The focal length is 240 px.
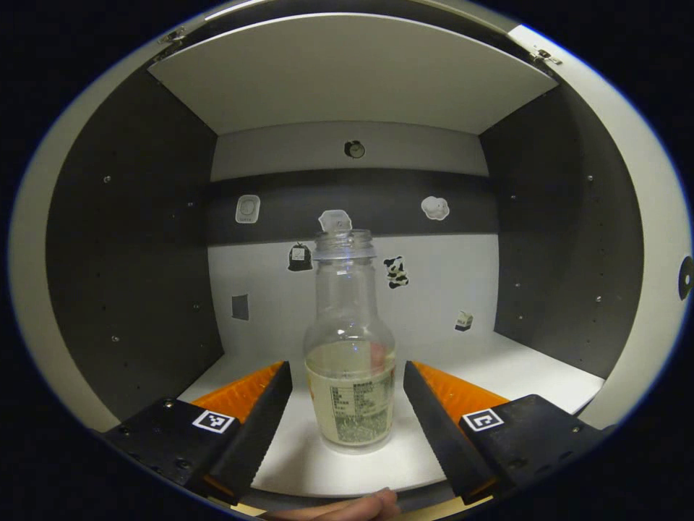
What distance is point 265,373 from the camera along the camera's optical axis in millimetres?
132

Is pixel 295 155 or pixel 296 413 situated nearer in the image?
pixel 296 413

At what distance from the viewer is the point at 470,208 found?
1.072 ft

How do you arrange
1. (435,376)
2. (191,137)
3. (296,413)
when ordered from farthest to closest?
(191,137)
(296,413)
(435,376)

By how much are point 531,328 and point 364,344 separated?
0.302m

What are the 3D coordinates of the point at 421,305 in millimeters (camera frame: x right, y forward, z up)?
(113, 333, -76)

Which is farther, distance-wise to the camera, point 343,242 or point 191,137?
point 191,137

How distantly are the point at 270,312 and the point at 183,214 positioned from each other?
202 mm

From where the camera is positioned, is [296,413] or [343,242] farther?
[296,413]

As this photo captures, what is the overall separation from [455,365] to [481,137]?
446 millimetres

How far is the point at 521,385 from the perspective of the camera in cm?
17.5

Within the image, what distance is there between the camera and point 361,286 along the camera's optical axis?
131 mm

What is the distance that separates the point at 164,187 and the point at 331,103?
263 millimetres

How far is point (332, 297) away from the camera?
130 mm

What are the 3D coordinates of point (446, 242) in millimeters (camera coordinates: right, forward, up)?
(151, 328, 32)

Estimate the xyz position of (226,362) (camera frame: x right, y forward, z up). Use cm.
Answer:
(-19.0, 29.6, -18.1)

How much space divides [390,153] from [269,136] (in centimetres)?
19.8

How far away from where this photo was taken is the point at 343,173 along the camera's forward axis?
31.7 centimetres

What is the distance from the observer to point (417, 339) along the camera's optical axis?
0.337m

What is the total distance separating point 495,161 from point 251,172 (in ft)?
1.327

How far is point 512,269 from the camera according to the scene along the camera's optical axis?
303 millimetres

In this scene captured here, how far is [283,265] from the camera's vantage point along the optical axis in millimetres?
318

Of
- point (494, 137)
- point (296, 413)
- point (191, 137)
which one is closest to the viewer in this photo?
point (296, 413)
